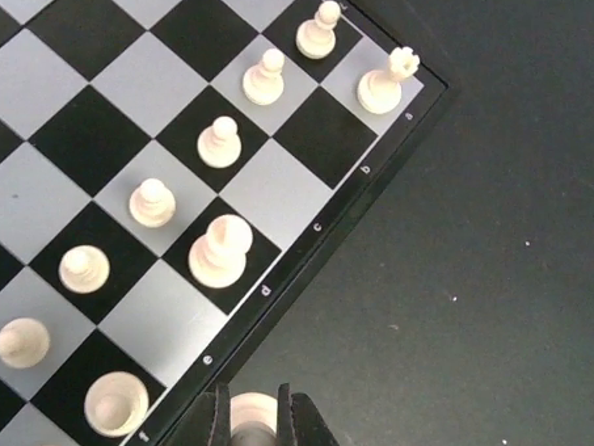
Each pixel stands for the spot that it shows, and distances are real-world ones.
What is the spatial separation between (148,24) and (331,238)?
0.356ft

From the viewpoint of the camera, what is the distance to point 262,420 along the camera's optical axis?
104 millimetres

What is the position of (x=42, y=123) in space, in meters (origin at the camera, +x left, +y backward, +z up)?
(0.091, -0.177, 0.035)

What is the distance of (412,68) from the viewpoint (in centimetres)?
19.2

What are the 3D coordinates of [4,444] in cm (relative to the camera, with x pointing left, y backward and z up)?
(9.2, -15.1, -7.0)

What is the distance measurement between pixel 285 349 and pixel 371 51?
0.418 feet

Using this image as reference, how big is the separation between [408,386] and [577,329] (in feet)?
0.278

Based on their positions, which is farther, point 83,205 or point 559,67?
point 559,67

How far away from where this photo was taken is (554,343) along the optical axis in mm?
229

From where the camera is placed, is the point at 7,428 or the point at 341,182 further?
the point at 341,182

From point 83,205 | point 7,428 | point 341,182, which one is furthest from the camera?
point 341,182

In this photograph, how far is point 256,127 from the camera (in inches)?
7.82

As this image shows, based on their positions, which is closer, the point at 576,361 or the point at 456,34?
the point at 576,361

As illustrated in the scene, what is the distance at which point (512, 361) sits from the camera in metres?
0.221

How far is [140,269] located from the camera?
175mm

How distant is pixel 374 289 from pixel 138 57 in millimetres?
130

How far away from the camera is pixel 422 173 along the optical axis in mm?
231

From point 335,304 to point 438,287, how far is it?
0.153 ft

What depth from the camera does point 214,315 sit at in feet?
0.582

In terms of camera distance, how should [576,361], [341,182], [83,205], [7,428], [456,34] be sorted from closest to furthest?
[7,428]
[83,205]
[341,182]
[576,361]
[456,34]

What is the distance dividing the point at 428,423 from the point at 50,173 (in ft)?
0.563

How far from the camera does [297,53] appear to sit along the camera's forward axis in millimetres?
211

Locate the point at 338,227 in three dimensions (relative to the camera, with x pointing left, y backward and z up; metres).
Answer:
(-0.016, -0.198, -0.002)
